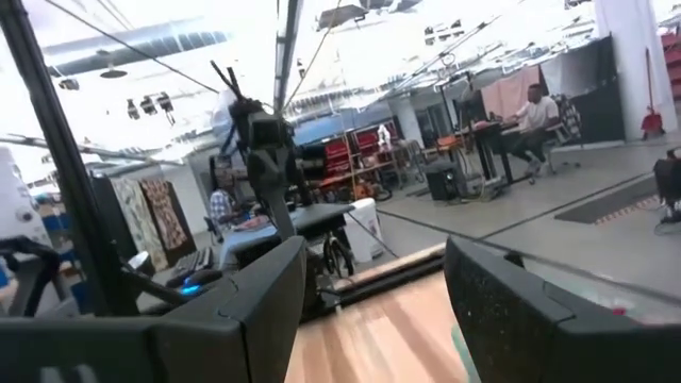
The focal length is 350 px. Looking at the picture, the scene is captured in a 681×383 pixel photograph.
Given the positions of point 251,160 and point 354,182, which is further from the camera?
point 354,182

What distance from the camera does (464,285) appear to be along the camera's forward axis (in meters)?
0.092

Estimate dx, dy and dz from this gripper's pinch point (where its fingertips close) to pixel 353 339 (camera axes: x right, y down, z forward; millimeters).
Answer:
(6, 241, 507)

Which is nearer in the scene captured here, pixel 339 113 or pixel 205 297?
pixel 205 297

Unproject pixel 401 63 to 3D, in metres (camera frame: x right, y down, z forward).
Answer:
(0.894, -2.045, 5.426)

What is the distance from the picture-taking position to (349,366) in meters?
0.544

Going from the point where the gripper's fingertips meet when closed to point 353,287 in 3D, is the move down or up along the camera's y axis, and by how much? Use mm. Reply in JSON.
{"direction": "down", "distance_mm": 202}

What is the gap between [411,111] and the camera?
5605 mm

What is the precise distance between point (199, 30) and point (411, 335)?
402.7cm

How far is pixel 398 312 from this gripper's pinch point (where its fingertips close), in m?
0.607

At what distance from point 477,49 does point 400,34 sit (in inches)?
48.96

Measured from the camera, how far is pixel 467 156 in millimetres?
5638

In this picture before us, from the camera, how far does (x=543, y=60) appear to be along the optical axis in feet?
17.303

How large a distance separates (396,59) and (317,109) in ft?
4.795

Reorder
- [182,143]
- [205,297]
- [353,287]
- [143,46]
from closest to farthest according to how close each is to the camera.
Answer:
1. [205,297]
2. [353,287]
3. [143,46]
4. [182,143]

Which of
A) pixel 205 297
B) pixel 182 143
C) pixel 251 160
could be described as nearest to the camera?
pixel 205 297

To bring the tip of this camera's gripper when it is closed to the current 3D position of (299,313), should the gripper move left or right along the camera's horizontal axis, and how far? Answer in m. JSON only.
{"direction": "left", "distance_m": 0.023}

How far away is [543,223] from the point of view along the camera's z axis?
12.268 feet

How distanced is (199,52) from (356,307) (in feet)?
13.277

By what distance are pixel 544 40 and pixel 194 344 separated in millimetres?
6478

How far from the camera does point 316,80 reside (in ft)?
17.057

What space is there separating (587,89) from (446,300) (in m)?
5.945

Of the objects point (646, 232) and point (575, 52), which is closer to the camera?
point (646, 232)

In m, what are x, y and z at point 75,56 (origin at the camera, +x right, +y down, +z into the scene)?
(-2.788, -1.416, 3.549)

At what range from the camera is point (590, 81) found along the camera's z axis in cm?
514.2

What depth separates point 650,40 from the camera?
4635 mm

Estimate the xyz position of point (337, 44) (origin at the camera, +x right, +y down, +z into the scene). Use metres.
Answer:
(-0.101, -2.240, 5.179)
